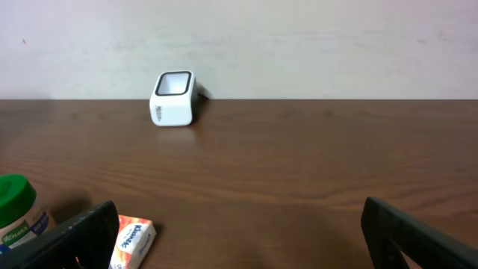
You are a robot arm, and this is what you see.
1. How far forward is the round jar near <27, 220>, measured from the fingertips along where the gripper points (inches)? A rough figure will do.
4 in
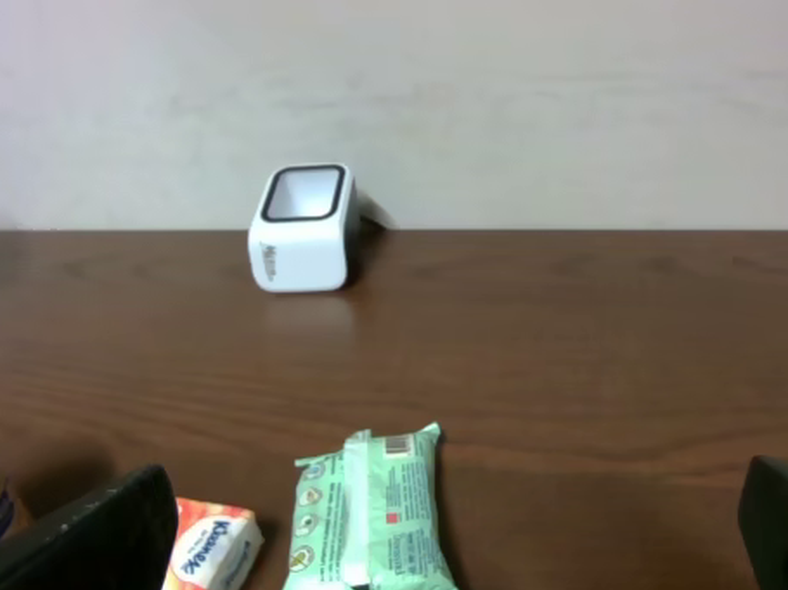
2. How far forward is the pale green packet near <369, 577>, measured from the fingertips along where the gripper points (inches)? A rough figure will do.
4 in
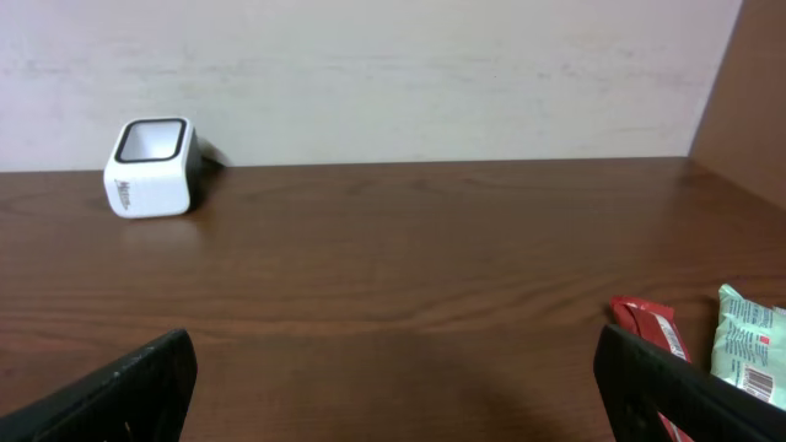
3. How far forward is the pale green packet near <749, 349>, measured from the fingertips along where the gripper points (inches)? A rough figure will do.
6 in
